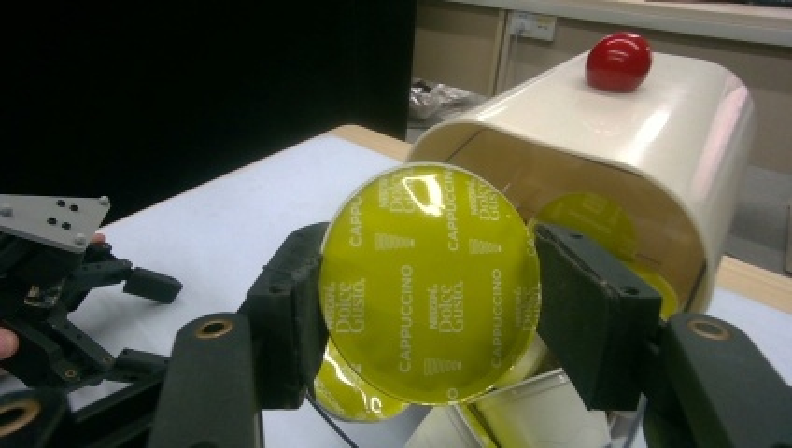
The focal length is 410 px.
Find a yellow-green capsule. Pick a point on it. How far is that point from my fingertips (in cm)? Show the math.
Where the fingertips would meet: at (427, 247), depth: about 11.2 cm
Yellow-green capsule: at (430, 280), depth: about 8.7 cm
Forward = object depth - fingertip depth = 8.7 - 11.2 = -2.5 cm
Right of the fingertips: about -0.1 cm
Down from the fingertips: about 0.6 cm
Distance = sqrt(forward^2 + right^2 + down^2) = sqrt((-2.5)^2 + (-0.1)^2 + 0.6^2) = 2.6 cm
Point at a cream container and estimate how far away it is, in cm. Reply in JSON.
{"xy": [598, 140], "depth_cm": 13.9}
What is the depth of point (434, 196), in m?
0.089
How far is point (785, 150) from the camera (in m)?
1.221
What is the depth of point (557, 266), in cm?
8.7
